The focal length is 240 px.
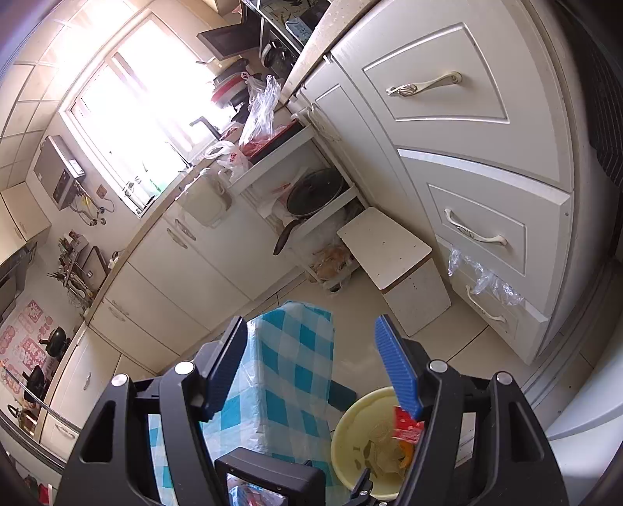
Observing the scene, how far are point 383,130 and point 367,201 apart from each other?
0.516 meters

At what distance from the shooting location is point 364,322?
836mm

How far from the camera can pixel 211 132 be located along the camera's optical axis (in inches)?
47.03

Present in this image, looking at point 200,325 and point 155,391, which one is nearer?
point 155,391

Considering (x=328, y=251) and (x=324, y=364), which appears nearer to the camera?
(x=324, y=364)

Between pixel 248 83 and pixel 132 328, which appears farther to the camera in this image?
pixel 132 328

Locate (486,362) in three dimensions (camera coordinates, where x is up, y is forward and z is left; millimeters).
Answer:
(-267, 463, -458)

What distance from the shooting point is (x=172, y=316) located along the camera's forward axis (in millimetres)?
1220

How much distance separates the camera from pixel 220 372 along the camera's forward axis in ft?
0.257

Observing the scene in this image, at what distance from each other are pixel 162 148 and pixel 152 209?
0.446m

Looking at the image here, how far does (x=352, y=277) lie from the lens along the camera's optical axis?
1038 millimetres

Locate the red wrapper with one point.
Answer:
(407, 428)

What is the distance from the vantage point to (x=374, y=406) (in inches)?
15.39

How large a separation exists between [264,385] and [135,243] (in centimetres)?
107.5

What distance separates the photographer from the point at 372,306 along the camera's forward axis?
86.1 cm

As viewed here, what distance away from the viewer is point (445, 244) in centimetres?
46.8

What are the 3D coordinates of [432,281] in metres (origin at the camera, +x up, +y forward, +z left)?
(-0.055, 0.594, -0.330)

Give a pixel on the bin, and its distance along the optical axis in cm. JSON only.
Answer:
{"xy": [351, 440], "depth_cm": 37.3}

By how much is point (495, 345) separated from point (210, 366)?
691 millimetres
